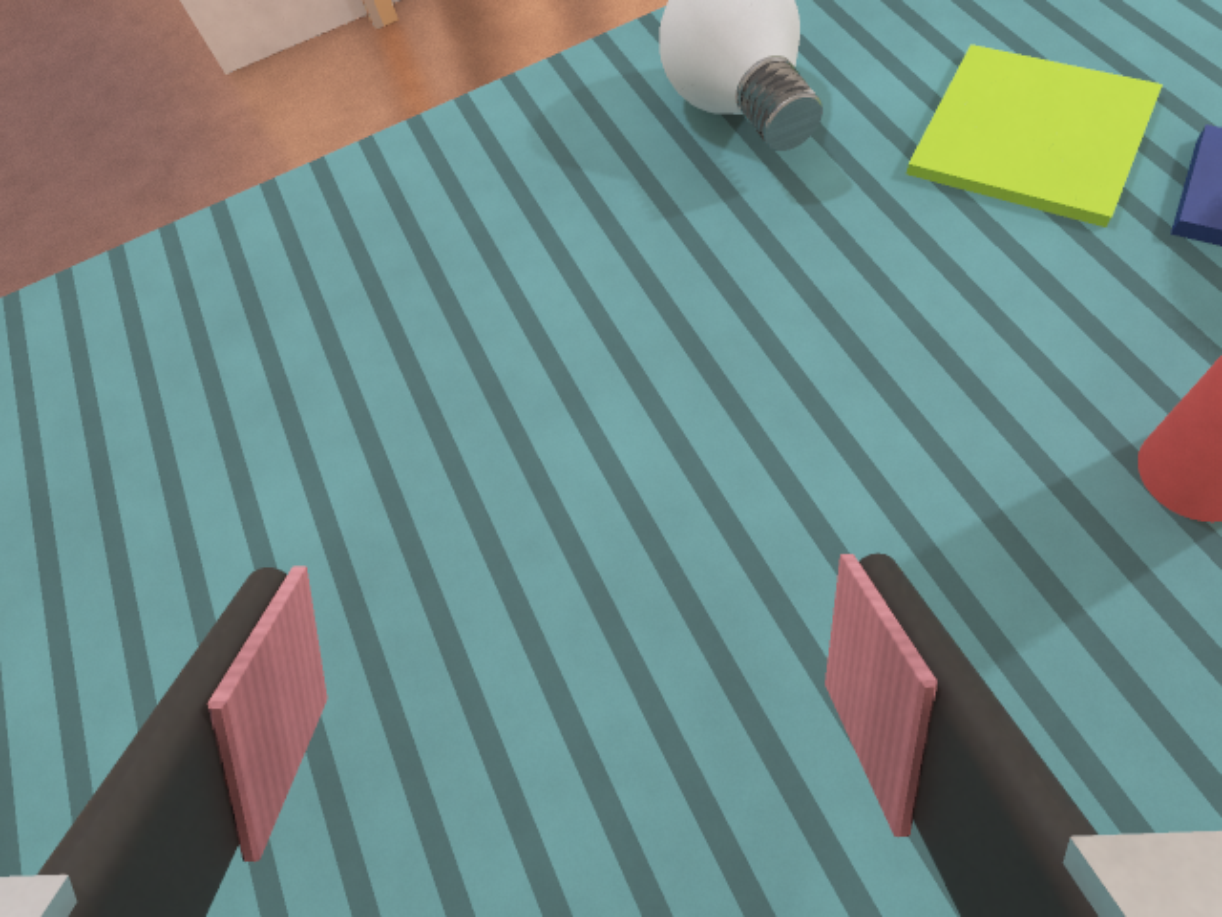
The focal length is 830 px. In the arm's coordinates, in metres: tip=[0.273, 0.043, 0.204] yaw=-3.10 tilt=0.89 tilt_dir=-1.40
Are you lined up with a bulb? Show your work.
Bulb: pixel (741, 63)
Spot straight below the gripper: (659, 768)
Offset right in the picture ≈ 0.052 m
Offset up in the picture ≈ 0.254 m
Picture right, in the arm's axes = (cos(yaw), sin(yaw)) = (cos(-3.10), sin(-3.10)) = (-0.999, -0.042)
Picture up, in the arm's axes = (-sin(yaw), cos(yaw)) = (0.042, -0.999)
Move = offset right × picture right + offset up × picture up = 0.052 × (-0.999, -0.042) + 0.254 × (0.042, -0.999) = (-0.041, -0.256) m
New position = tip + move = (0.273, 0.043) + (-0.041, -0.256) = (0.232, -0.213) m
Length of the move = √((-0.041)² + (-0.256)²) = 0.259 m
Lined up (within 0.02 m)? 0.259 ≥ 0.02, so no
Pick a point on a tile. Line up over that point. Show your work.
Tile: pixel (1037, 134)
Spot straight below the gripper: (659, 768)
Offset right in the picture ≈ 0.169 m
Offset up in the picture ≈ 0.233 m
Picture right, in the arm's axes = (cos(yaw), sin(yaw)) = (cos(-3.10), sin(-3.10)) = (-0.999, -0.042)
Picture up, in the arm's axes = (-sin(yaw), cos(yaw)) = (0.042, -0.999)
Move = offset right × picture right + offset up × picture up = 0.169 × (-0.999, -0.042) + 0.233 × (0.042, -0.999) = (-0.159, -0.240) m
New position = tip + move = (0.273, 0.043) + (-0.159, -0.240) = (0.114, -0.197) m
Length of the move = √((-0.159)² + (-0.240)²) = 0.288 m
Lined up already (within 0.02 m)? 0.288 ≥ 0.02, so no
